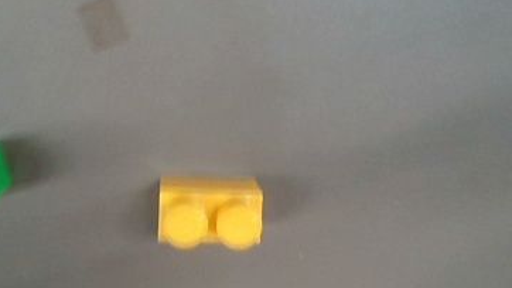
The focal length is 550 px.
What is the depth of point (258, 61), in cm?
35.0
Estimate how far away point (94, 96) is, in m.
0.348
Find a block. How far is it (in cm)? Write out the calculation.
Position in the image: (200, 209)
Endpoints: (159, 213), (260, 213)
Apparent span = 260 - 159 = 101 px
True span ≈ 6.0 cm
Distance from the camera = focal length × true span / apparent span = 550 × 6.0 / 101 = 32.7 cm
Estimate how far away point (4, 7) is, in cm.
33.3
